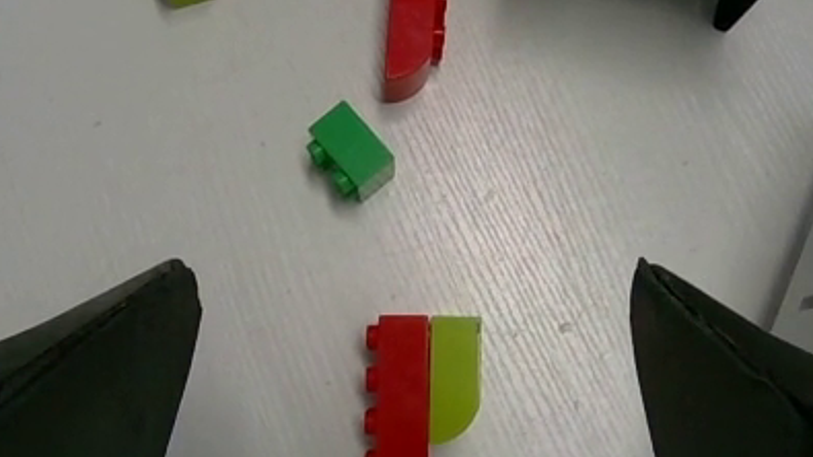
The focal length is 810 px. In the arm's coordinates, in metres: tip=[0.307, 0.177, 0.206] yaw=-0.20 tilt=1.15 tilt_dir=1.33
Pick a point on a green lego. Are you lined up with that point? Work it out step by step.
Green lego: at (453, 334)
Spot straight below the gripper: (395, 348)
Offset right in the image ≈ 0.021 m
Offset up in the image ≈ 0.005 m
Image right, in the arm's axes = (cos(yaw), sin(yaw)) = (cos(-0.20), sin(-0.20)) = (0.980, -0.199)
Image up, in the arm's axes = (-sin(yaw), cos(yaw)) = (0.199, 0.980)
Move = offset right × image right + offset up × image up = 0.021 × (0.980, -0.199) + 0.005 × (0.199, 0.980) = (0.022, 0.001) m
Goal = tip + move = (0.307, 0.177) + (0.022, 0.001) = (0.329, 0.178) m
Distance to move = √(0.022² + 0.001²) = 0.022 m
Lined up (within 0.02 m)? 0.022 ≥ 0.02, so no
